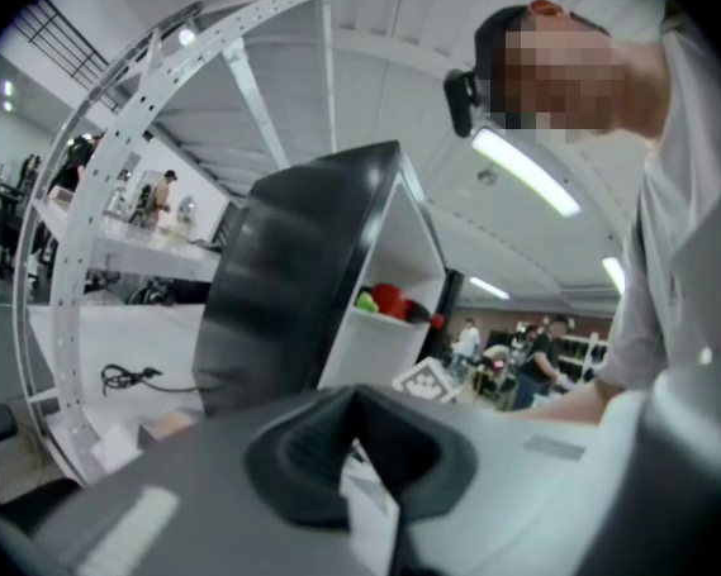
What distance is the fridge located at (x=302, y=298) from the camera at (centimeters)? approx. 17.9 centimeters
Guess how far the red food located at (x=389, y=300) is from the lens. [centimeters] approx. 39.9 centimeters
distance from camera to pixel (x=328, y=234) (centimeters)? approx. 18.2 centimeters
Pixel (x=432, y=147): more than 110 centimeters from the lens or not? yes
